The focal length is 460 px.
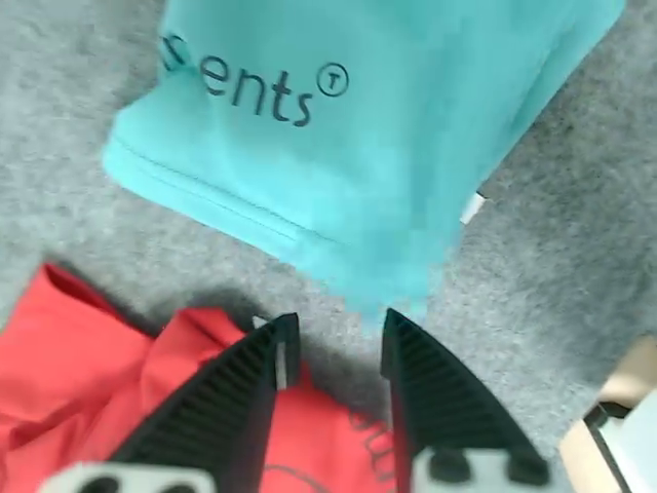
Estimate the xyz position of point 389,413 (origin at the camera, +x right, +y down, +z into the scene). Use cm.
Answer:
(3.3, 8.6, 24.1)

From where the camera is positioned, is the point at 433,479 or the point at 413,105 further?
the point at 413,105

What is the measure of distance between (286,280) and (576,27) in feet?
0.507

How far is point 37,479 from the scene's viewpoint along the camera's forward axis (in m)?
0.229

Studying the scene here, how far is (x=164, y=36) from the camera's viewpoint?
17.4 cm

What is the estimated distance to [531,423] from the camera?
23.7 centimetres

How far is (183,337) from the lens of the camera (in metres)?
0.204

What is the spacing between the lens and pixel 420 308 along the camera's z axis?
0.724ft

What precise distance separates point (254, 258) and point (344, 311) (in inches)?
1.99

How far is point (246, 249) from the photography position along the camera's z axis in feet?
0.704

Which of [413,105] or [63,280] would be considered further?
[63,280]

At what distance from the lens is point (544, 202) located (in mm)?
200

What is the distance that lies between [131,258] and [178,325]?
4.0 centimetres

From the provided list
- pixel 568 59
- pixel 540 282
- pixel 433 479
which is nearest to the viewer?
pixel 433 479

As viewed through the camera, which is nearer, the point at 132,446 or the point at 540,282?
the point at 132,446

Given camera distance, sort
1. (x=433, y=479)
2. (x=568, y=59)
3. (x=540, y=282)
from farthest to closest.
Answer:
1. (x=540, y=282)
2. (x=568, y=59)
3. (x=433, y=479)

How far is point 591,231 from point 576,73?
0.221ft

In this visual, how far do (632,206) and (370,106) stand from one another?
122mm

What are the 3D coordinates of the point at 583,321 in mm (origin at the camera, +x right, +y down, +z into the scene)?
(121, 35, 218)

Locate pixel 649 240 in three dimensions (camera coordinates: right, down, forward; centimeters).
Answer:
(14.1, -0.3, 20.3)

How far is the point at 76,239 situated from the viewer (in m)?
0.217

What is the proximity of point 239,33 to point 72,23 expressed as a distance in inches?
2.79

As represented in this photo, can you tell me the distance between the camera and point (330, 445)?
19.9 centimetres
